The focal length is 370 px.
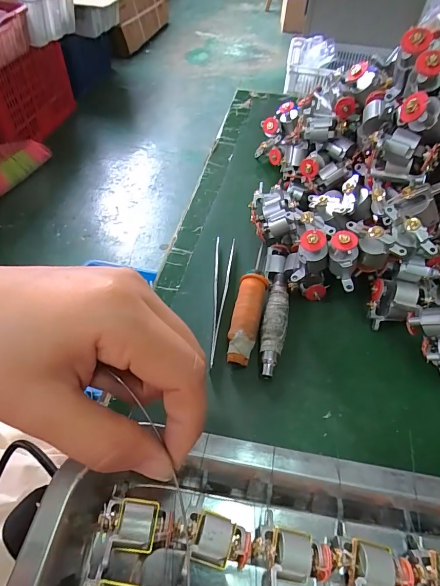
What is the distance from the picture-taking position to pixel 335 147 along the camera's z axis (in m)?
0.27

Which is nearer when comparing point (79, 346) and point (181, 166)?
point (79, 346)

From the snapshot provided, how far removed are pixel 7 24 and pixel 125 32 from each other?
3.194ft

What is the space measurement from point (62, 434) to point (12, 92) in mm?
1992

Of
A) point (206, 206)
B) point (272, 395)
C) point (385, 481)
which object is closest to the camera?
point (385, 481)

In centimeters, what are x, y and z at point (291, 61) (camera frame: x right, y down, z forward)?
(34.5, -111.6, 176.4)

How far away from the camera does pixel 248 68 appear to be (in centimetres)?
223.4

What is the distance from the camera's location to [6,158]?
1561 mm

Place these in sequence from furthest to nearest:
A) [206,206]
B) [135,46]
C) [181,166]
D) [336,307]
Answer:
[135,46], [181,166], [206,206], [336,307]

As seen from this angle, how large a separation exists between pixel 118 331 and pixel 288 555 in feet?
0.40

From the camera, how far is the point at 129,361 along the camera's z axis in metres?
0.12

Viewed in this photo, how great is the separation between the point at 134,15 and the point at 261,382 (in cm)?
255.5

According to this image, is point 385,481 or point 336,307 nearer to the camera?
point 385,481

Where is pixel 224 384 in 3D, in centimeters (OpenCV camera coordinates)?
(0.3, 5.5, 21.9)

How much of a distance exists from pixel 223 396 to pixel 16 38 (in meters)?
1.90

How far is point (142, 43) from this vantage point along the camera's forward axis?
2.41m

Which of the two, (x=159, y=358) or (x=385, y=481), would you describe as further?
(x=385, y=481)

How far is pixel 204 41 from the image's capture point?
2252 millimetres

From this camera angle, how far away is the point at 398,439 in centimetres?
20.5

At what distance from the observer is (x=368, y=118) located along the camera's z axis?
209 mm

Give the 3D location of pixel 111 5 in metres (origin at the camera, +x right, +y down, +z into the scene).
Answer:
(-0.553, -1.467, 1.865)

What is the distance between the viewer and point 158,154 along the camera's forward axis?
1724 millimetres

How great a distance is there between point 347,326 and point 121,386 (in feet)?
0.55
